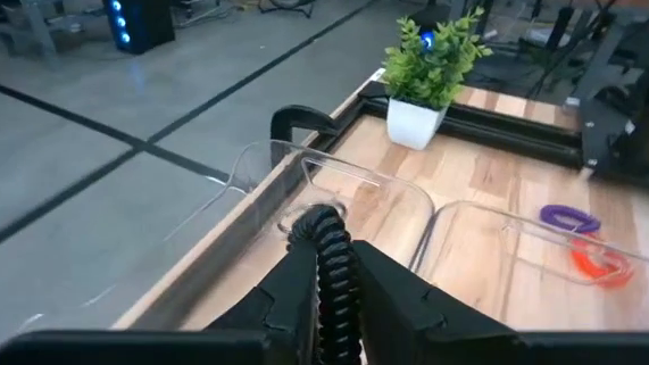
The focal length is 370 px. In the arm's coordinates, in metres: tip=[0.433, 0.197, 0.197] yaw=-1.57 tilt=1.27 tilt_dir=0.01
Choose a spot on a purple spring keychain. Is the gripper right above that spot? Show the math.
Purple spring keychain: pixel (580, 223)
Spot straight below the gripper: (335, 258)
Offset right in the picture ~ 0.289 m
Offset up in the picture ~ 0.229 m
Picture right, in the arm's axes = (cos(yaw), sin(yaw)) = (cos(-1.57), sin(-1.57)) = (0.001, -1.000)
Picture up, in the arm's axes = (-sin(yaw), cos(yaw)) = (1.000, 0.001)
Move = offset right * picture right + offset up * picture up = 0.289 * (0.001, -1.000) + 0.229 * (1.000, 0.001) = (0.229, -0.289) m
Target = tip + move = (0.433, 0.197) + (0.229, -0.289) = (0.662, -0.092) m
Length of the move = sqrt(0.229**2 + (-0.289)**2) = 0.369 m
Lined up (within 0.02 m)? 0.369 >= 0.02, so no
